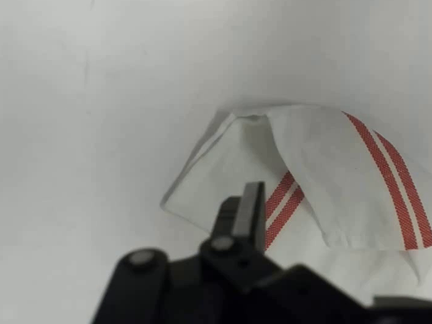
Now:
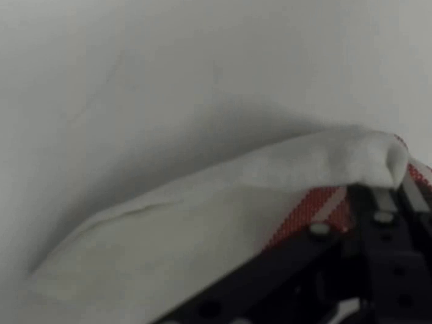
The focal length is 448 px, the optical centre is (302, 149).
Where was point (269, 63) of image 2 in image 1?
[275, 94]
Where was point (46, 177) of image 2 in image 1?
[173, 159]
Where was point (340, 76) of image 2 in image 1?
[316, 96]
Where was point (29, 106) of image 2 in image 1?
[164, 127]
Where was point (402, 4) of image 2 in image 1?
[349, 52]
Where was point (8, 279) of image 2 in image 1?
[161, 206]
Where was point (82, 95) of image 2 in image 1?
[186, 120]
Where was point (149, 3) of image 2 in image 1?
[213, 73]
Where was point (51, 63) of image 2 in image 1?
[171, 107]
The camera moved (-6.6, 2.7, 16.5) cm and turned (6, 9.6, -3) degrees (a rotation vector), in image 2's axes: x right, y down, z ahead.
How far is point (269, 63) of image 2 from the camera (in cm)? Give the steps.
Same point in image 1: (275, 94)
Lens distortion: small
With the camera's turn undone = (275, 94) rotated by (-6, -9.6, 3) degrees = (200, 137)
Shift in y = 137 - 63 = 74 px
Pixels from centre = 137 - 149 = -12 px
Depth = (focal length * move down - pixels from centre * move ahead) / shift = (448 * 2.7 - (-12) * 16.5) / 74 = (1209.6 - (-198)) / 74 = 1407.6 / 74 = 19.0 cm
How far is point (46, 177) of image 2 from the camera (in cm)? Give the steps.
Same point in image 1: (173, 159)
Lens distortion: small
With the camera's turn undone = (173, 159) rotated by (-6, -9.6, 3) degrees = (84, 199)
Shift in x = 84 - 46 = 38 px
Pixels from centre = 84 - 302 = -218 px
Depth = (focal length * move right - pixels from centre * move ahead) / shift = (448 * (-6.6) - (-218) * 16.5) / 38 = (-2956.8 - (-3597)) / 38 = 640.2 / 38 = 16.8 cm
